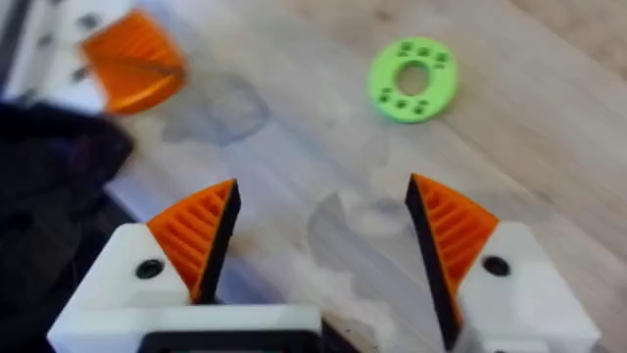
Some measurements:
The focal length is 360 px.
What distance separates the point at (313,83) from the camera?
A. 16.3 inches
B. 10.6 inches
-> A.
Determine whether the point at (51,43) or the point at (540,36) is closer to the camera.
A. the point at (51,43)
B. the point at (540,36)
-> A.
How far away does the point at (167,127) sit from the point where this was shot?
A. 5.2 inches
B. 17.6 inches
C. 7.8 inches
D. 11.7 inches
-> B.
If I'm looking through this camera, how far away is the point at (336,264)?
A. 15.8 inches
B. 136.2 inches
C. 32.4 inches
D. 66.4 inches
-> A.
